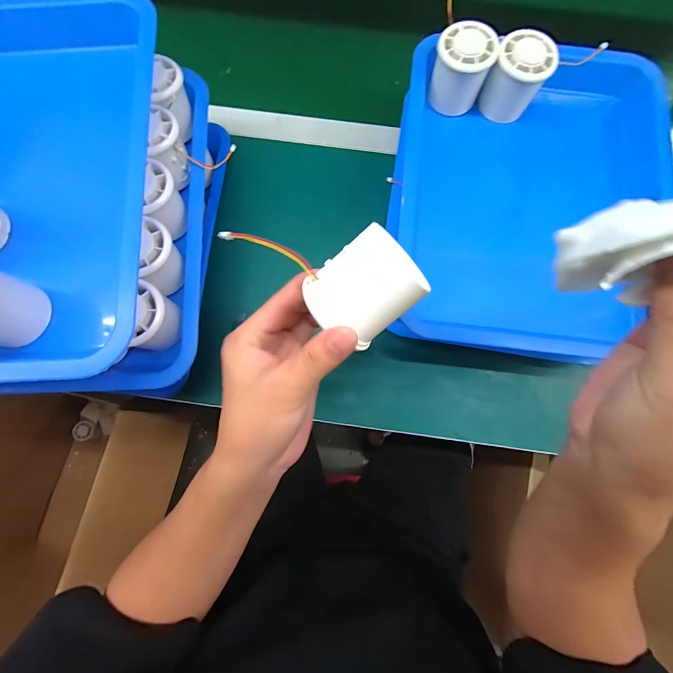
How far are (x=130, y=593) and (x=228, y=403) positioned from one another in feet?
0.601

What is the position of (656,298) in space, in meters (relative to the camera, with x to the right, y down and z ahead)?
(0.133, -0.016, 0.136)

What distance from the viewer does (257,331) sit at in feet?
0.716

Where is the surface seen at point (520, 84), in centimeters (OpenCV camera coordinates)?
(17.9, -24.6, 32.0)

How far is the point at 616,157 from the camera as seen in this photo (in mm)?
353

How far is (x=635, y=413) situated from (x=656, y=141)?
14.04 inches

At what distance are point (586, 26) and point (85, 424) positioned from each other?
5.532ft

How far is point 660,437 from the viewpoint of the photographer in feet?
0.449

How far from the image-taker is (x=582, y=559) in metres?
0.199

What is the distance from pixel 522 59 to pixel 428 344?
0.945 ft

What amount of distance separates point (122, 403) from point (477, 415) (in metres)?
0.663

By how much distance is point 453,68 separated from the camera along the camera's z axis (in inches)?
12.52

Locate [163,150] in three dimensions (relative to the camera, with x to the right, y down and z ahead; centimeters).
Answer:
(-15.9, -17.1, 30.1)

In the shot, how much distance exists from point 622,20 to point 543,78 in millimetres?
729

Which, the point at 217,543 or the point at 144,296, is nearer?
the point at 217,543

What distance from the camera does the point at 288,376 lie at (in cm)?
19.0

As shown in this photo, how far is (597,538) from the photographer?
18.4cm

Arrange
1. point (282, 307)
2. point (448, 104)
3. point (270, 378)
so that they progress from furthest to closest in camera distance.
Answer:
1. point (448, 104)
2. point (282, 307)
3. point (270, 378)

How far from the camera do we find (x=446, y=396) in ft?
1.261

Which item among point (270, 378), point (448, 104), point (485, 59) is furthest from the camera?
point (448, 104)

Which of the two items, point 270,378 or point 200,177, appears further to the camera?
point 200,177

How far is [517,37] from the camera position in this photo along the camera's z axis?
31.7 cm

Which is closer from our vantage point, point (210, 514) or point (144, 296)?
point (210, 514)
